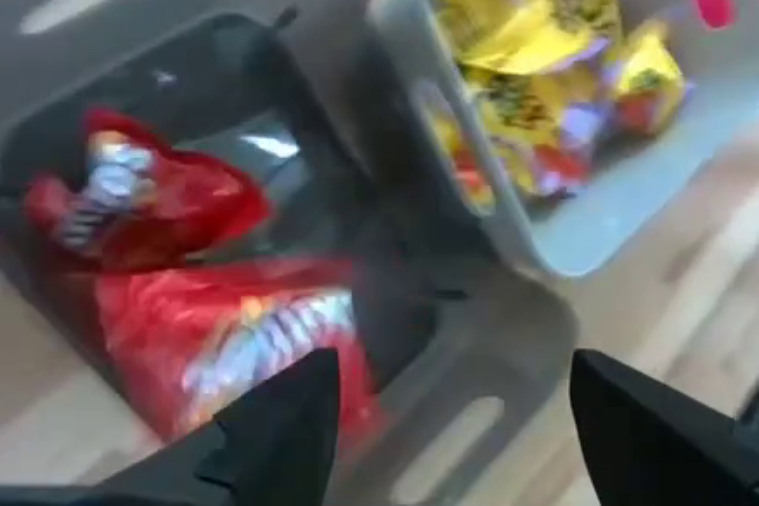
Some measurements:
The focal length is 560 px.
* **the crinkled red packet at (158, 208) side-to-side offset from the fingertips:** 0.091 m left
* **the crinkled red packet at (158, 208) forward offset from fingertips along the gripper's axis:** 0.080 m
